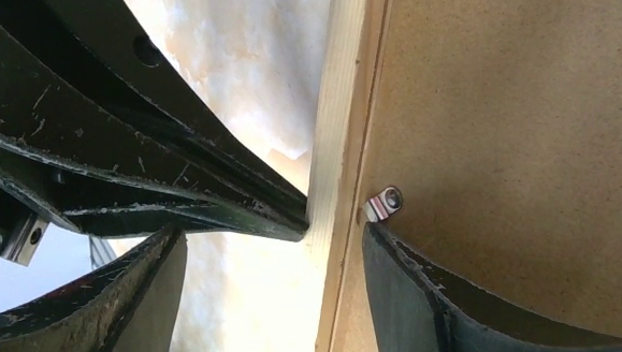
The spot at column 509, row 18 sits 10.5 cm from the camera.
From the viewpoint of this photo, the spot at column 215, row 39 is 23.3 cm away.
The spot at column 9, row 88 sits 9.2 cm from the camera.
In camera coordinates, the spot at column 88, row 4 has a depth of 10.7 cm.
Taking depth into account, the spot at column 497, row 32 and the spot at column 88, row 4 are 9.6 cm apart.
